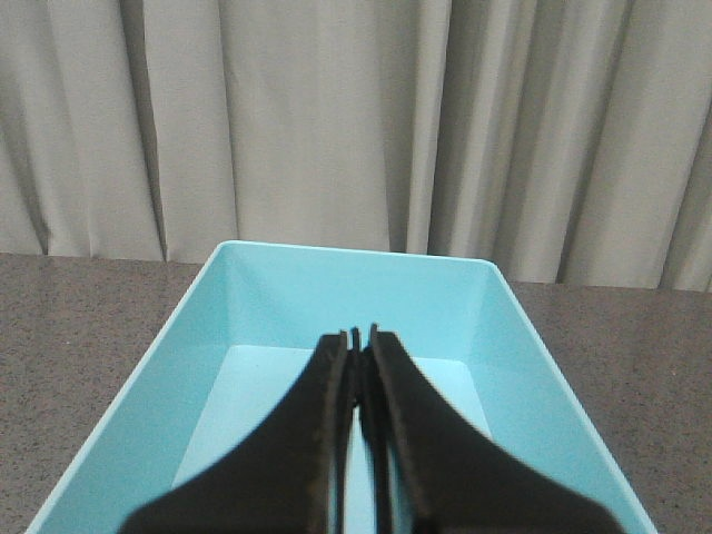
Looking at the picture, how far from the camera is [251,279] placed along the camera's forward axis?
18.79 inches

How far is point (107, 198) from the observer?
624 mm

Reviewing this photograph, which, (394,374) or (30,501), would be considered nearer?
(394,374)

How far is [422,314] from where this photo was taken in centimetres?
48.8

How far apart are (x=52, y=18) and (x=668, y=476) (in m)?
0.67

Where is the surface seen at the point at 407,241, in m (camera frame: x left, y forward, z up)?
(-0.064, 0.683, 0.000)

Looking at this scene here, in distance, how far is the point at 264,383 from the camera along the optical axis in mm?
451

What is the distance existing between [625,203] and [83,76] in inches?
24.83

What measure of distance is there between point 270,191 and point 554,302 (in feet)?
1.18

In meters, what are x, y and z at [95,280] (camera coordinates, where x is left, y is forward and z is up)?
(0.288, 0.605, -0.043)

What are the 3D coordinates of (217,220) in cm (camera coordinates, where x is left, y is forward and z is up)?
(16.4, 64.3, 2.5)

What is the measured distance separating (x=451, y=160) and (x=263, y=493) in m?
0.63

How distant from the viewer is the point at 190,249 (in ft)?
2.15

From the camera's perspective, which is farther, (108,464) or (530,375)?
(530,375)

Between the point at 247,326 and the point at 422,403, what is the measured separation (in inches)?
16.66

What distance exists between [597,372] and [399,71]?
0.37m

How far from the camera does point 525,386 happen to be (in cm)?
36.2

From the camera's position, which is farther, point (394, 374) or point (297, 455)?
point (394, 374)

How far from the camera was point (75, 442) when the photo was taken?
0.38m

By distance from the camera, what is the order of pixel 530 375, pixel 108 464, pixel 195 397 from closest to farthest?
pixel 108 464
pixel 530 375
pixel 195 397

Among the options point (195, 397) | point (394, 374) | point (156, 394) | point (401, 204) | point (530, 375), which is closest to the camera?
point (394, 374)

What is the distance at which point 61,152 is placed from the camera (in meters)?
0.62

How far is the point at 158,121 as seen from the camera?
587mm
